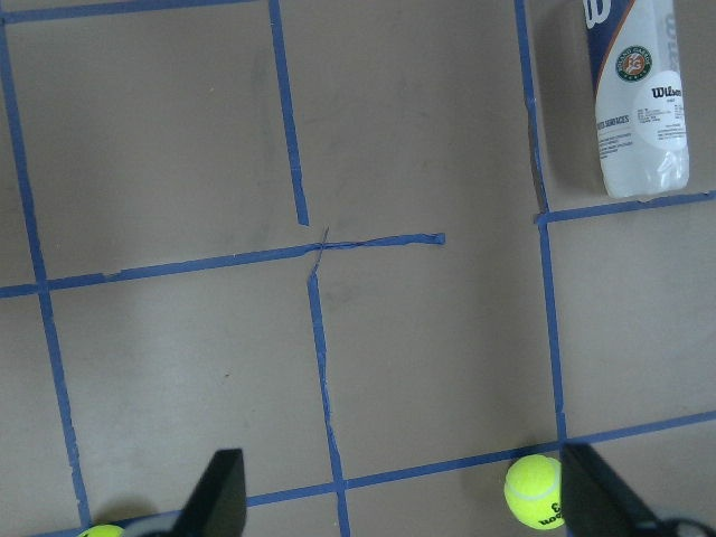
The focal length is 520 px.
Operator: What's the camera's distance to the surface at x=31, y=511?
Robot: The surface at x=31, y=511 sits about 48.1 centimeters away.
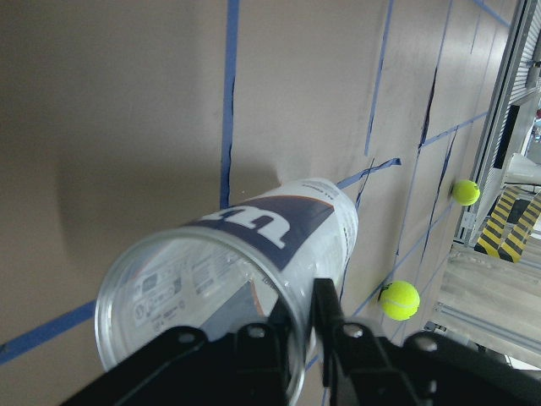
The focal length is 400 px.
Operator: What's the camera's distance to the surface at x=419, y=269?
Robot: The surface at x=419, y=269 sits about 99.4 centimeters away.
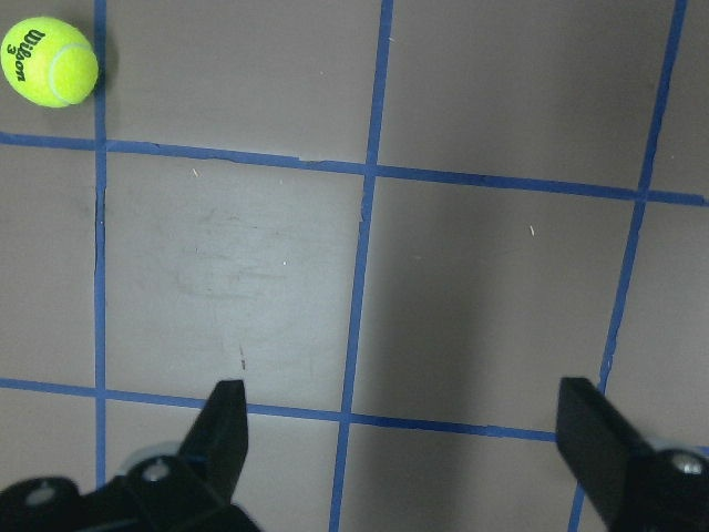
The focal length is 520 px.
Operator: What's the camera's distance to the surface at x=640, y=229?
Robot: The surface at x=640, y=229 sits about 46.3 centimeters away.
